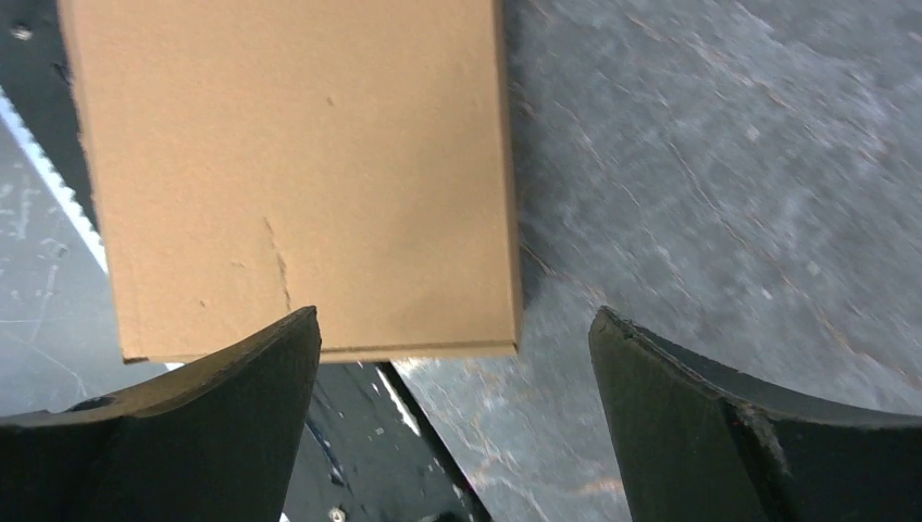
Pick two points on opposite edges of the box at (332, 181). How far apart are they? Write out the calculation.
True span ≈ 18.7 cm
Edges: (92, 181), (511, 181)
Apparent span = 511 − 92 = 419 px
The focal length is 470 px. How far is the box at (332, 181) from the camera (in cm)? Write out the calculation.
Depth = focal length × true span / apparent span = 470 × 18.7 / 419 = 21.0 cm
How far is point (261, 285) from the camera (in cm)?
20.4
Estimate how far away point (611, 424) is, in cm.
12.8
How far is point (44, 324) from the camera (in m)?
0.314
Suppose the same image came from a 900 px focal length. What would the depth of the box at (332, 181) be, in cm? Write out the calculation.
Depth = focal length × true span / apparent span = 900 × 18.7 / 419 = 40.2 cm
